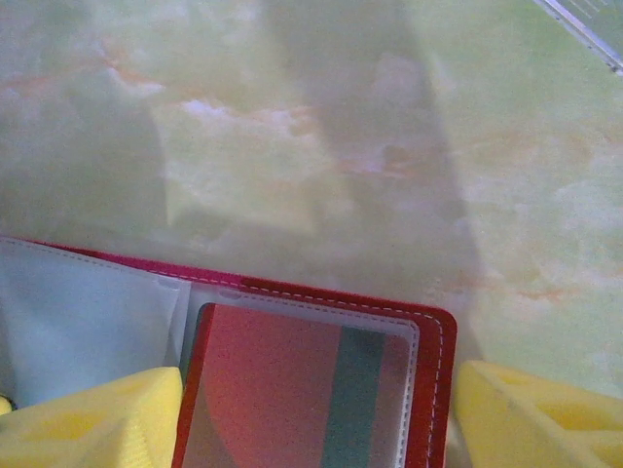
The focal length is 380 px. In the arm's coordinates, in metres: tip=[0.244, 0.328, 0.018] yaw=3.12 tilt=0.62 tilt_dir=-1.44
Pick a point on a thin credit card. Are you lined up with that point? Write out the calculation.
Thin credit card: at (286, 390)
Where the gripper would land, going straight down: (321, 382)
Offset right in the picture ≈ -0.009 m
Offset up in the picture ≈ -0.001 m
Picture right, in the arm's axes = (cos(yaw), sin(yaw)) = (cos(3.12), sin(3.12)) = (-1.000, 0.022)
Picture up, in the arm's axes = (-sin(yaw), cos(yaw)) = (-0.022, -1.000)
Move = offset right × picture right + offset up × picture up = -0.009 × (-1.000, 0.022) + (-0.001) × (-0.022, -1.000) = (0.009, 0.001) m
Target = tip + move = (0.244, 0.328) + (0.009, 0.001) = (0.253, 0.329) m
Length of the move = √(0.009² + 0.001²) = 0.009 m
Lined up (within 0.02 m)? 0.009 < 0.02, so yes
